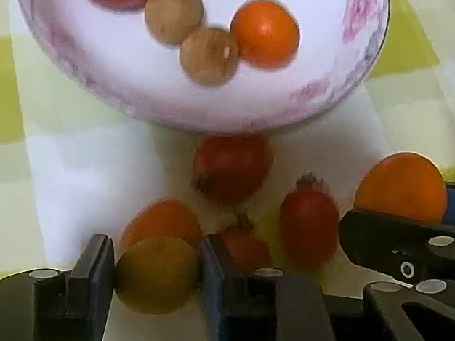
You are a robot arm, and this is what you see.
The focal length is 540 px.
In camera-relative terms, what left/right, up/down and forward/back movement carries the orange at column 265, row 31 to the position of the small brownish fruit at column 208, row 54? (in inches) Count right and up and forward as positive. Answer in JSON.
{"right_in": -1.0, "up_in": -0.4, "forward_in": -0.1}

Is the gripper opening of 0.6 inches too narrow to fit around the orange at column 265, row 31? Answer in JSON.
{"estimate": true}

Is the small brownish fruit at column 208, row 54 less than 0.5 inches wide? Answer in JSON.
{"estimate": false}

